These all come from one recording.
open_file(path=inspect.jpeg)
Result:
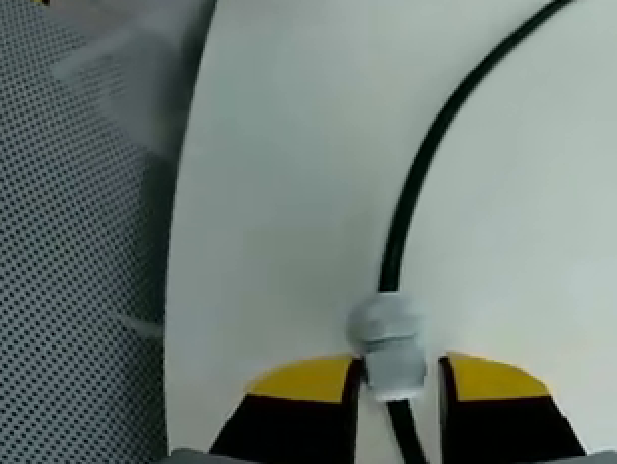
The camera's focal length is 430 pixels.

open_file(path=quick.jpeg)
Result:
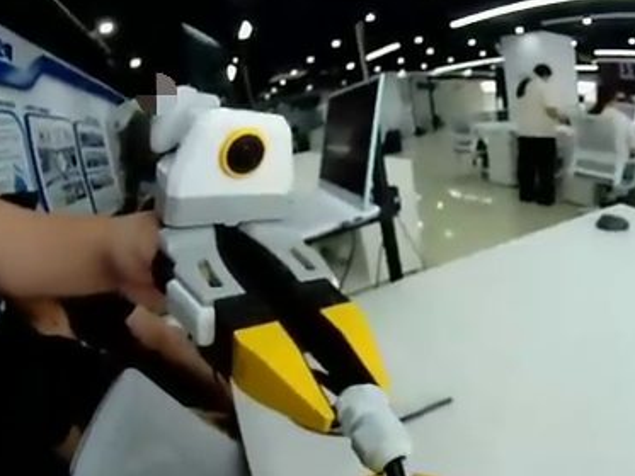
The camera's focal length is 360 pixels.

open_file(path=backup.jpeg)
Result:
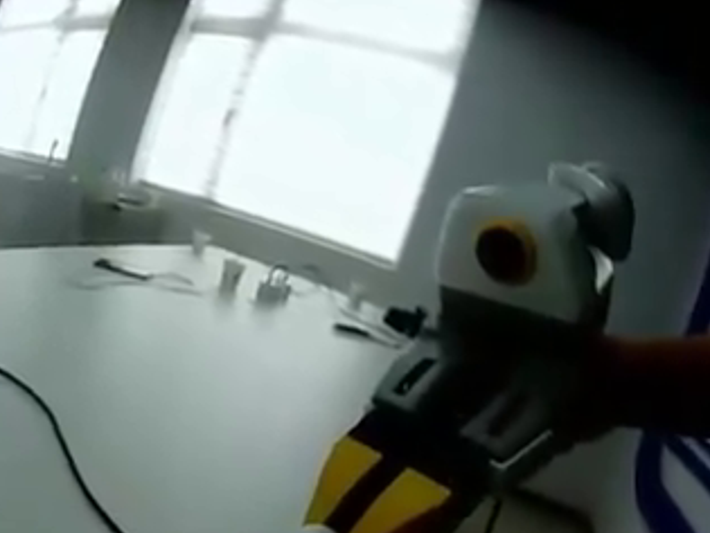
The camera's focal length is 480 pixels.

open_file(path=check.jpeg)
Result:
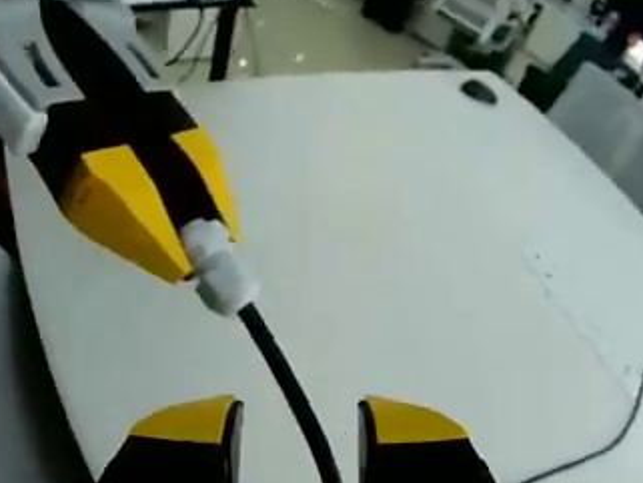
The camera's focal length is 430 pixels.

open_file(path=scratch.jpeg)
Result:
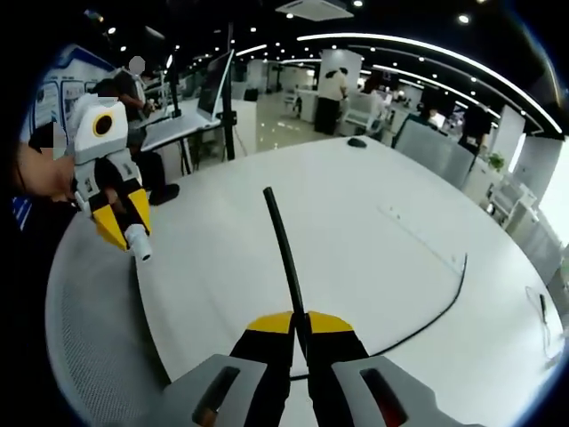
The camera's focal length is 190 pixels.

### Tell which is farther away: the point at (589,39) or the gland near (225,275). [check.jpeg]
point at (589,39)

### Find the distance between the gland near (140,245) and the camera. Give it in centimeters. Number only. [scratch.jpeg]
11.5

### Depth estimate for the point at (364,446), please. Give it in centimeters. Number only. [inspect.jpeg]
12.6

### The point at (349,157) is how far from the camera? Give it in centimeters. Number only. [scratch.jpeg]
71.3

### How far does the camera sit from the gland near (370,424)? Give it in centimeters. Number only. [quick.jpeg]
10.6

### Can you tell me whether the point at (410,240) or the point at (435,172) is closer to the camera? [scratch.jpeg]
point at (410,240)

